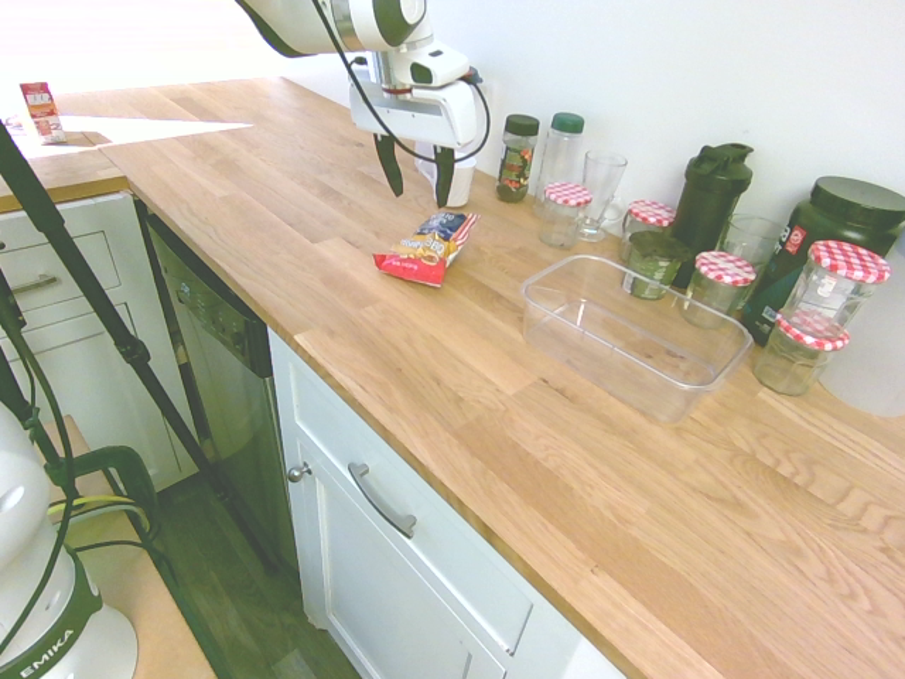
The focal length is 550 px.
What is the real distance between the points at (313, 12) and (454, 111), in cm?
19.1
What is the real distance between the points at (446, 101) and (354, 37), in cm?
13.5
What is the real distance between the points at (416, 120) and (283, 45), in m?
0.185
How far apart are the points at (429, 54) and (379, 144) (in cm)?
16.6
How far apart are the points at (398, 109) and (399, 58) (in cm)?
7.9
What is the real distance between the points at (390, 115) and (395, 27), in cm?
17.7
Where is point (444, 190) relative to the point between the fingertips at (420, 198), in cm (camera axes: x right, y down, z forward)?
3.7, -0.1, -4.4
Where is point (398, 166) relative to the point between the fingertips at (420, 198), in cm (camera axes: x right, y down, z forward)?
-3.4, -4.8, -0.5
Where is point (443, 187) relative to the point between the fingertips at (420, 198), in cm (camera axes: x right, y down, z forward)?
3.5, -0.3, -5.0
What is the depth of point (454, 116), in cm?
67.6
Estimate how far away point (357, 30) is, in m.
0.567
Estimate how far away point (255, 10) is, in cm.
56.3
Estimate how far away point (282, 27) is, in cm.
58.2
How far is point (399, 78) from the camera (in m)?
0.673
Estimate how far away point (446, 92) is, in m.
0.662
